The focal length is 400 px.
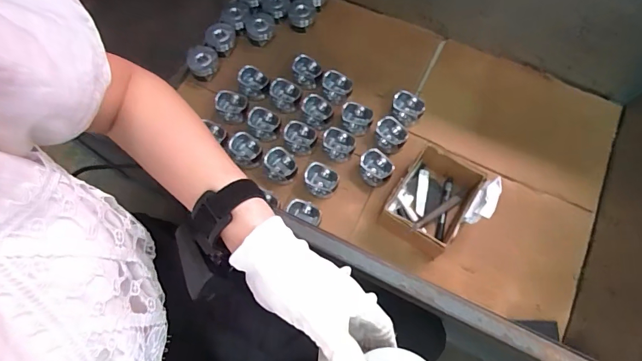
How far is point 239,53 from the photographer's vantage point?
105.4cm

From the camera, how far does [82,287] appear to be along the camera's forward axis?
25.6 cm

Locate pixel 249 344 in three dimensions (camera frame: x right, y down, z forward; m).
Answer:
(-0.089, 0.205, 0.500)

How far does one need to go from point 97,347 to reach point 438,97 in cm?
92.9

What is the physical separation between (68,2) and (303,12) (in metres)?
0.872

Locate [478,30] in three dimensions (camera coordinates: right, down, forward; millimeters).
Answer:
(400, -382, 1018)

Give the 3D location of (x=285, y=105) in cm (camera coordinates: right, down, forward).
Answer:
(-8.7, -18.6, 99.2)

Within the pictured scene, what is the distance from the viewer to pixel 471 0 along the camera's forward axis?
0.971 m

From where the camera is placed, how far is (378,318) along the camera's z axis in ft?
1.019

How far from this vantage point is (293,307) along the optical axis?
27.3cm

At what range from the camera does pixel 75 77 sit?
10.00 inches

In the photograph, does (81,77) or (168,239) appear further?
(168,239)

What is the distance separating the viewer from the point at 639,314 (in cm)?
68.5

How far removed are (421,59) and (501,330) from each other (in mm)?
809

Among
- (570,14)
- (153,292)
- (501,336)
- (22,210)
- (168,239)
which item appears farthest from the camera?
(570,14)

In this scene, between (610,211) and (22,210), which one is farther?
(610,211)

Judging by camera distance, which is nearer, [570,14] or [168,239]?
[168,239]

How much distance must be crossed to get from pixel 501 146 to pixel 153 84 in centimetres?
83.6

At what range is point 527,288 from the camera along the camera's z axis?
87.4cm

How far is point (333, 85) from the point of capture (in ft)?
3.333

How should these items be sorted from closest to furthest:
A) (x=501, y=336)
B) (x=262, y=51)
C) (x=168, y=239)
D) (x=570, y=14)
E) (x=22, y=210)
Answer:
(x=22, y=210) < (x=501, y=336) < (x=168, y=239) < (x=570, y=14) < (x=262, y=51)

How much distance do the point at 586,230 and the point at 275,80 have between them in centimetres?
79.5

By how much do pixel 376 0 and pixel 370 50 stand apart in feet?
0.467
